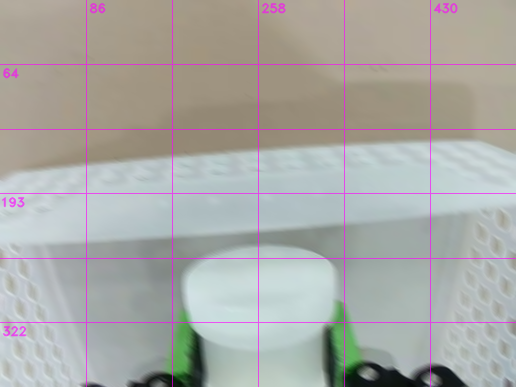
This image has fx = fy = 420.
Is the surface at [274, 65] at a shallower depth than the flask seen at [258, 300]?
no
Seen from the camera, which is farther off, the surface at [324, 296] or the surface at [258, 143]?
surface at [258, 143]
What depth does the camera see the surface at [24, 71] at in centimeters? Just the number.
13.5
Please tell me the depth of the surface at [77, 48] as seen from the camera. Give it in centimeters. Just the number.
13.4
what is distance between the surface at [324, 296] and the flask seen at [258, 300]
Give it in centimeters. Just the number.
2.2
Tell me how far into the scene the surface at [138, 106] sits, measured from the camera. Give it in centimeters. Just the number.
14.5
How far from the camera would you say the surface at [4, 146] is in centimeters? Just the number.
14.5
